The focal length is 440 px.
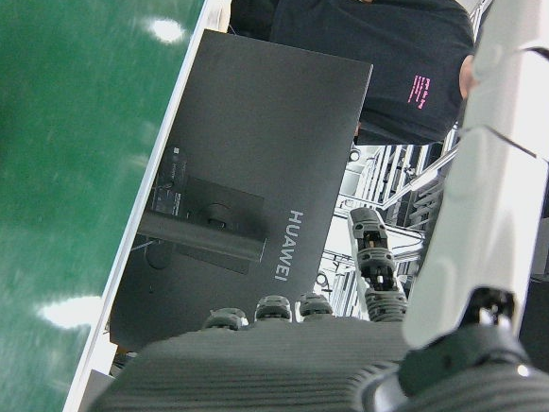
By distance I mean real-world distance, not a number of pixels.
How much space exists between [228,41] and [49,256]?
49.9cm

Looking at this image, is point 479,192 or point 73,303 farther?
point 73,303

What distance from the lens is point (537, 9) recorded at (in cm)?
7.5

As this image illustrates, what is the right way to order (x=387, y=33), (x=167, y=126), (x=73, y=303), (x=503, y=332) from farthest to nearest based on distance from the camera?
(x=387, y=33) → (x=167, y=126) → (x=73, y=303) → (x=503, y=332)

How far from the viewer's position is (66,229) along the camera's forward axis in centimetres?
19.1

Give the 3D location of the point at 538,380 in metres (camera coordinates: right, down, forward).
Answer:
(0.037, 0.025, 0.061)

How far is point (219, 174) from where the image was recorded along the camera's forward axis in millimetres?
643

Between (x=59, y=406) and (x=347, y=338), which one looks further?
(x=59, y=406)

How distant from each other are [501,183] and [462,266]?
0.049 ft

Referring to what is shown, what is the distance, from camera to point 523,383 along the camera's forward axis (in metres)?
0.06

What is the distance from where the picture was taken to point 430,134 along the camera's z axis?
1227mm

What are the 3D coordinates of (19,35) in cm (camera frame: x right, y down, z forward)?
(-7.5, -5.0, 13.1)

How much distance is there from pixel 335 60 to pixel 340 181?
0.16 metres

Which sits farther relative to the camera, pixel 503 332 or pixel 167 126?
pixel 167 126

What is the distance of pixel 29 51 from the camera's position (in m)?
0.14

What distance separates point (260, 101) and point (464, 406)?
58.3cm

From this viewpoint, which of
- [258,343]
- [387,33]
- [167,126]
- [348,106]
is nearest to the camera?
[258,343]

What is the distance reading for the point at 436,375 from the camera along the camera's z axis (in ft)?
0.23

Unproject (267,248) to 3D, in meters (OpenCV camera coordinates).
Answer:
(-0.010, 0.063, 0.641)

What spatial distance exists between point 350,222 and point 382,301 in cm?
4.3

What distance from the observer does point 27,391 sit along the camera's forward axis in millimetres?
197

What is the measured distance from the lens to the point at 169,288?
2.282 feet

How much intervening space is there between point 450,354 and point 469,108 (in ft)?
0.14
